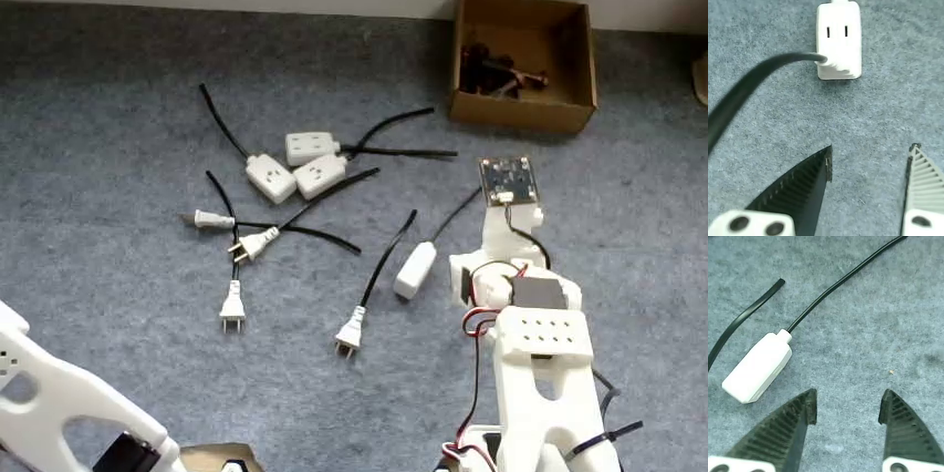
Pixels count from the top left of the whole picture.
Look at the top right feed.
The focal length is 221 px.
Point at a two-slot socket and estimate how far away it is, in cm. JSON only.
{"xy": [838, 42], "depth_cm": 14.0}
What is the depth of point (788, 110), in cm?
18.4
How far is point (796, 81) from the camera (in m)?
0.177
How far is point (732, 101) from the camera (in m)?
0.059
